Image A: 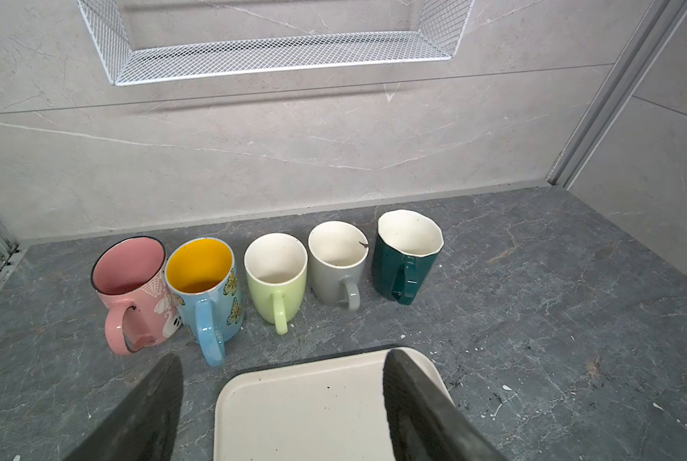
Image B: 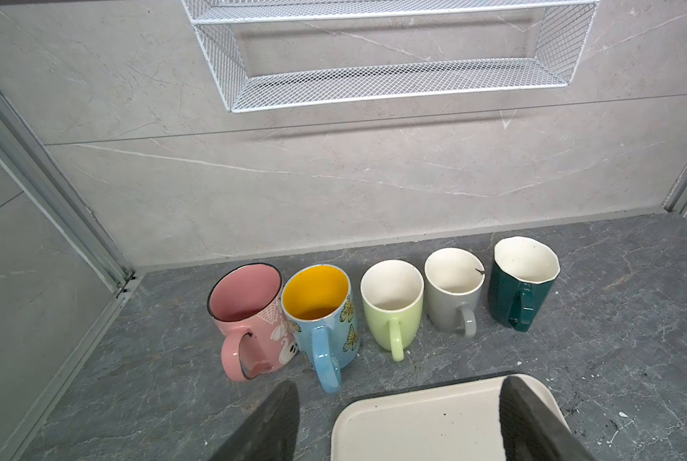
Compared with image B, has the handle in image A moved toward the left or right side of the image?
Left
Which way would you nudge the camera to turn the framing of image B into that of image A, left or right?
Right
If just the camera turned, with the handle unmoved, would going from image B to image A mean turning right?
Yes
